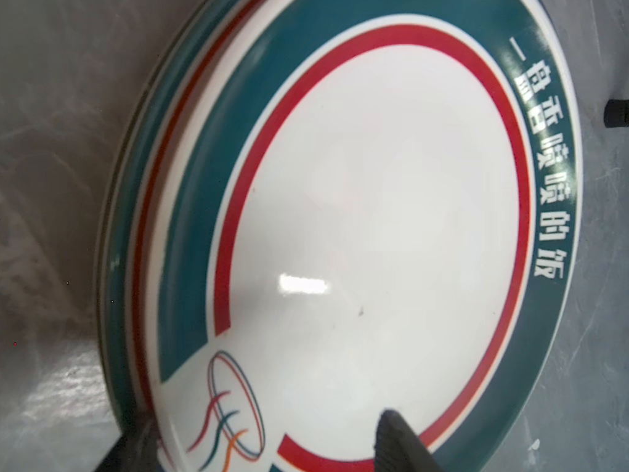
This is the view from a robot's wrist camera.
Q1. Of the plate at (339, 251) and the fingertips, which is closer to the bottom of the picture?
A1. the fingertips

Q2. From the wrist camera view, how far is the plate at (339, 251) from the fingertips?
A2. 5.4 centimetres

